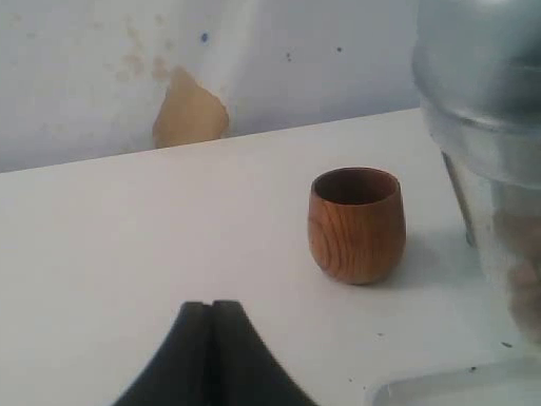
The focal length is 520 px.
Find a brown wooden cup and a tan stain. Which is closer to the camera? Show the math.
Brown wooden cup: at (356, 227), depth ≈ 37.8 cm
Tan stain: at (190, 110), depth ≈ 74.7 cm
Depths: 37.8 < 74.7
Closer to the camera: brown wooden cup
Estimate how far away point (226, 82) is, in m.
0.732
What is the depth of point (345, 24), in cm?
70.7
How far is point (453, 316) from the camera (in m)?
0.372
